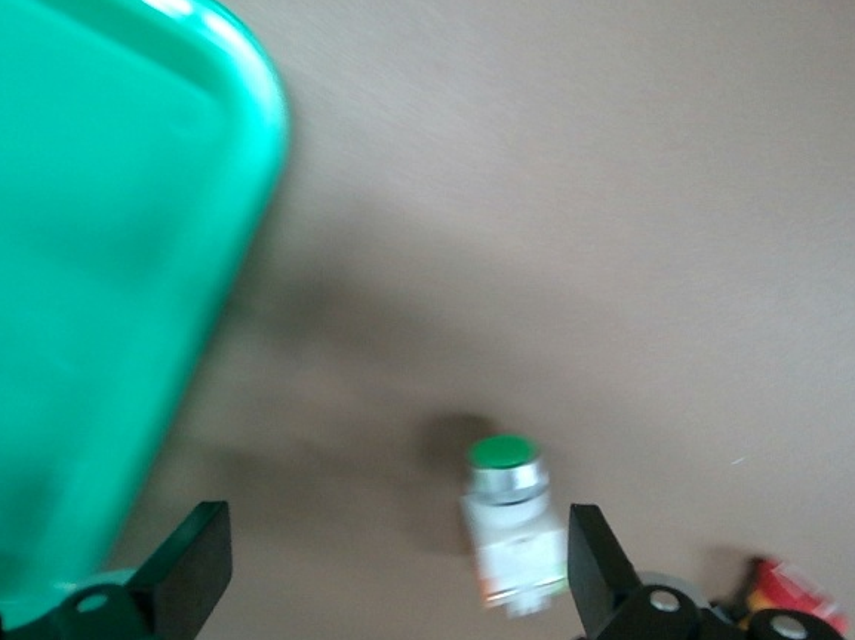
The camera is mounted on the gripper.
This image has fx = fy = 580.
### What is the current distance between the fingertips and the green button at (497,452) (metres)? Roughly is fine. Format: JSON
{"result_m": 0.08}

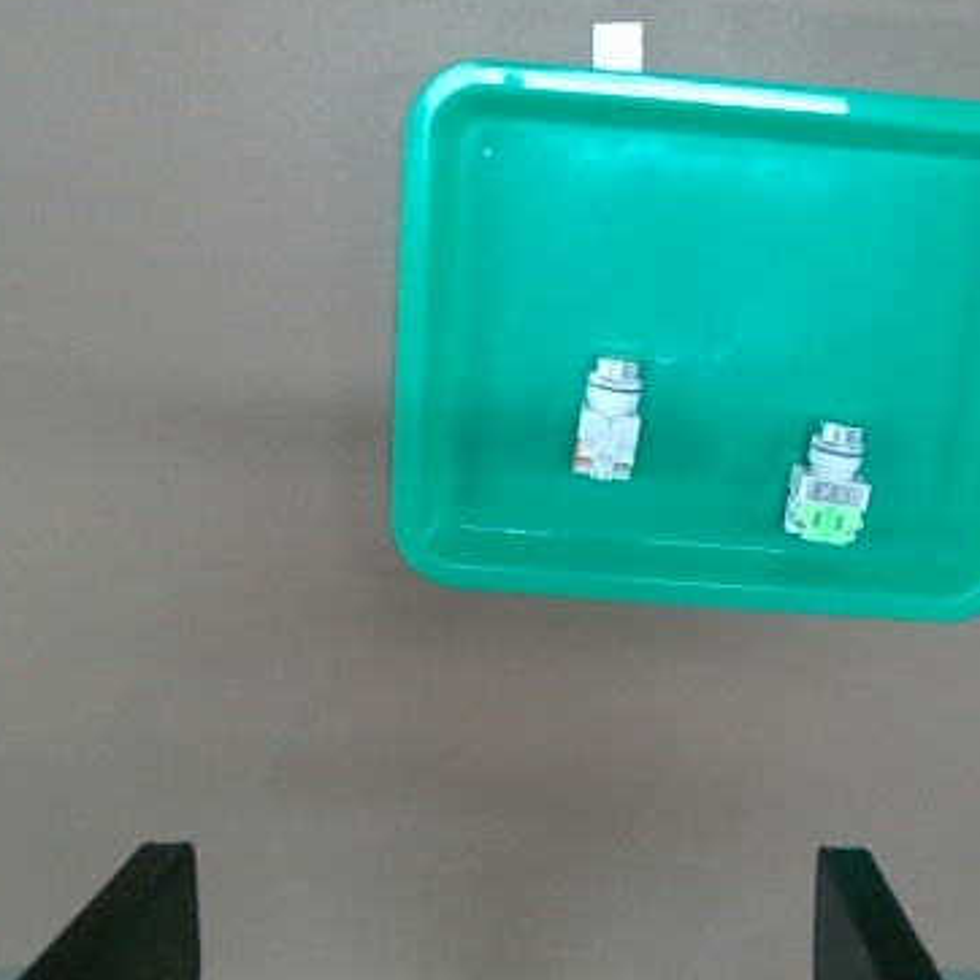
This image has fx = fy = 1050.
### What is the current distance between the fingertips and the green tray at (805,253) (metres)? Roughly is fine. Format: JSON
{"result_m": 0.44}

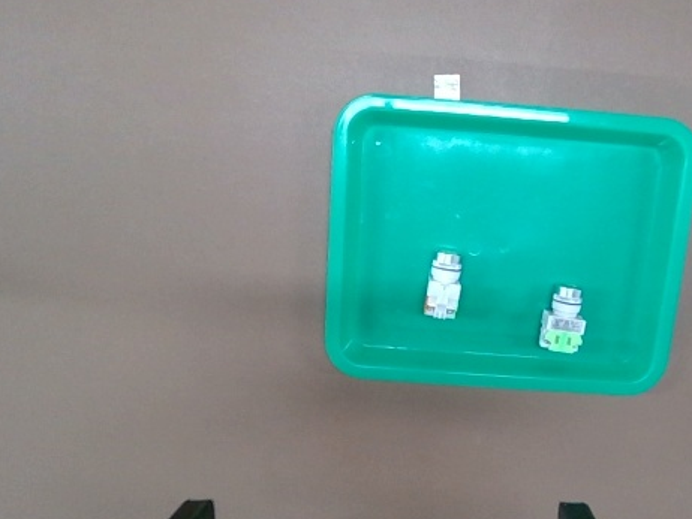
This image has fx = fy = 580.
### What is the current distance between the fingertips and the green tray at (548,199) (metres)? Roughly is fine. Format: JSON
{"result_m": 0.44}

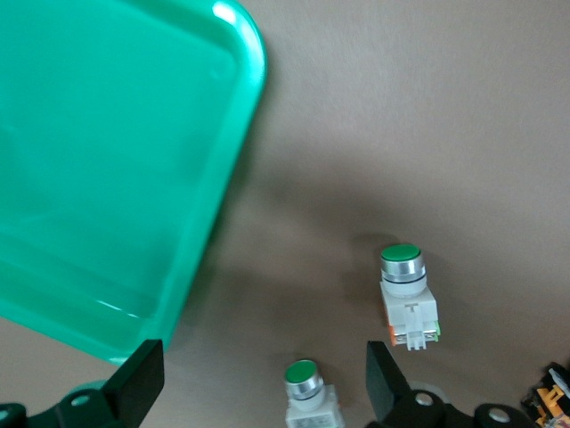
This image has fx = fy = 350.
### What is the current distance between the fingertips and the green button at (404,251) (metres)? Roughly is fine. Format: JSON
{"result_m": 0.11}

